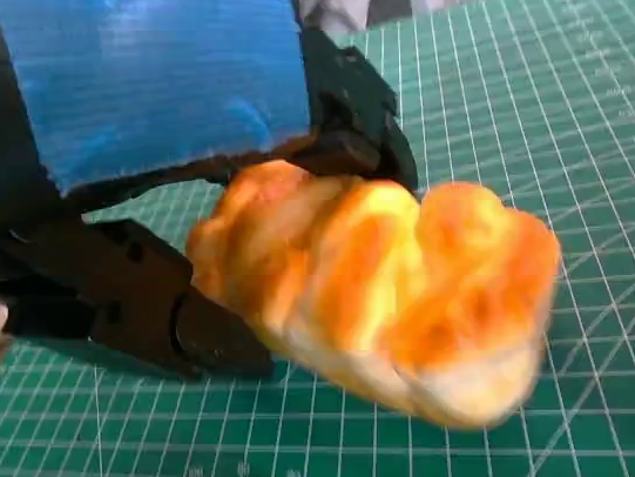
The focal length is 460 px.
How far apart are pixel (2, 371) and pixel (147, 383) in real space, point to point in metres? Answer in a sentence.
My estimate is 0.078 m.
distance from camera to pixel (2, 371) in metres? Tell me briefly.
Maybe 0.189 m.
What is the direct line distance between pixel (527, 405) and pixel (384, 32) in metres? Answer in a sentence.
I get 0.232 m.
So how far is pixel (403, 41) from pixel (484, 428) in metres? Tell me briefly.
Looks like 0.216 m.
